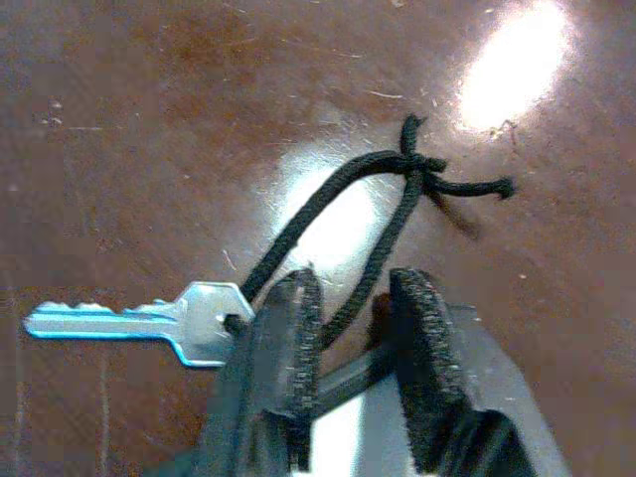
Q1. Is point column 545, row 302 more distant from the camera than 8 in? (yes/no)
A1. no

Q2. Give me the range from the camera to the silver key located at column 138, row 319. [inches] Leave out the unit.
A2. 4.1

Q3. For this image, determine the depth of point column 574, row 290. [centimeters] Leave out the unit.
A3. 12.8

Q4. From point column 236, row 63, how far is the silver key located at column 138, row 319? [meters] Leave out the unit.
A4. 0.089

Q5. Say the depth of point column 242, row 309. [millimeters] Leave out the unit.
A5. 107

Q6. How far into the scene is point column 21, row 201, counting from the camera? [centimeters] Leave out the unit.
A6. 11.1

